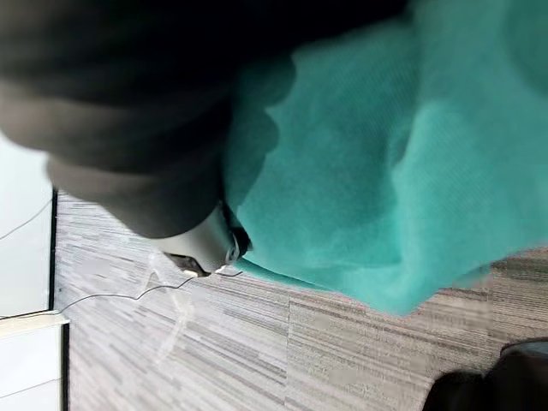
> Depth of the spot at (528, 14) from the viewer (centimetres)?
Around 8.5 cm
> How far off is the spot at (99, 156) from whoever took this picture (centimetres)?
Around 8.7 cm
> In this image, is the spot at (238, 312) over 200 cm away from the camera? (Y/N)
N
> Work out how far the spot at (28, 310) is from the spot at (528, 14). Use centimetres.
Around 244.9 cm
> In the actual world, the spot at (238, 312) is how far from the spot at (105, 116) (centimetres)?
Around 81.5 cm
> What depth would a depth sensor at the camera report for the spot at (28, 310) (centimetres)?
Around 171.2 cm
